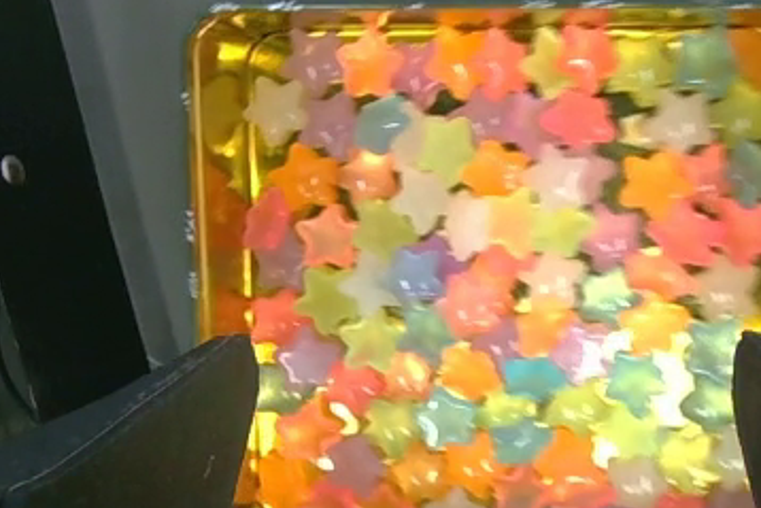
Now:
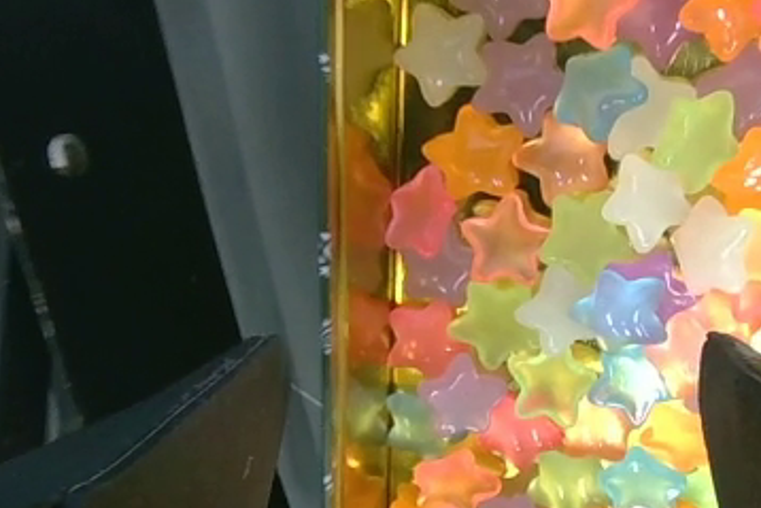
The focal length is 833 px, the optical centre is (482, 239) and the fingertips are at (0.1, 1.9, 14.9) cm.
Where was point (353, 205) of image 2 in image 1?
[214, 217]
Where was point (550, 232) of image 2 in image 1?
[358, 227]
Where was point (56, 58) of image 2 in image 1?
[4, 107]
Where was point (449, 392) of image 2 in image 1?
[296, 354]
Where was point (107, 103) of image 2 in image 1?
[38, 141]
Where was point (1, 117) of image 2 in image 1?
out of view
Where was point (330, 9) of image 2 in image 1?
[188, 69]
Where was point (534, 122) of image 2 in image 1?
[343, 152]
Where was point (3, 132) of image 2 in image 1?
out of view
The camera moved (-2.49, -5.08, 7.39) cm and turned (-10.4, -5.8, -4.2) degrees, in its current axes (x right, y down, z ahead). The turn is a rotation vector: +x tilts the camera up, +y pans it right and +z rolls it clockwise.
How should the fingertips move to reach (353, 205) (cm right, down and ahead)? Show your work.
Match in image 1: (214, 217)
Lens distortion: small
Without the rotation = (214, 217) rotated by (10.4, 5.8, 4.2) degrees = (307, 49)
Shift in y = 49 − 205 = -156 px
Pixels from centre = 49 − 239 = -190 px
Depth = (focal length × move down − pixels from centre × move ahead) / shift = (833 × (-5.08) − (-190) × 7.39) / (-156) = (-4231.64 − (-1404.1)) / (-156) = -2827.54 / (-156) = 18.1 cm
Right of the camera = (x − centre x) × depth / focal length = (353 − 482) × 18.1 / 833 = -2.8 cm
Down from the camera = (y − centre y) × depth / focal length = (205 − 239) × 18.1 / 833 = -0.7 cm
From the fingertips = (right, down, depth) − fingertips = (-2.8, -0.7, 18.1) − (0.1, 1.9, 14.9) = (-2.9, -2.6, 3.2) cm
If I closed now, would that point be between the fingertips? no
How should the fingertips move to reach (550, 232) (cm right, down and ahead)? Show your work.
Match in image 1: (358, 227)
Lens distortion: small
Without the rotation = (358, 227) rotated by (10.4, 5.8, 4.2) degrees = (449, 68)
Shift in y = 68 − 232 = -164 px
Pixels from centre = 68 − 239 = -171 px
Depth = (focal length × move down − pixels from centre × move ahead) / shift = (833 × (-5.08) − (-171) × 7.39) / (-164) = (-4231.64 − (-1263.69)) / (-164) = -2967.95 / (-164) = 18.1 cm
Right of the camera = (x − centre x) × depth / focal length = (550 − 482) × 18.1 / 833 = 1.5 cm
Down from the camera = (y − centre y) × depth / focal length = (232 − 239) × 18.1 / 833 = -0.2 cm
From the fingertips = (right, down, depth) − fingertips = (1.5, -0.2, 18.1) − (0.1, 1.9, 14.9) = (1.4, -2.1, 3.2) cm
If I closed now, would that point be between the fingertips? no
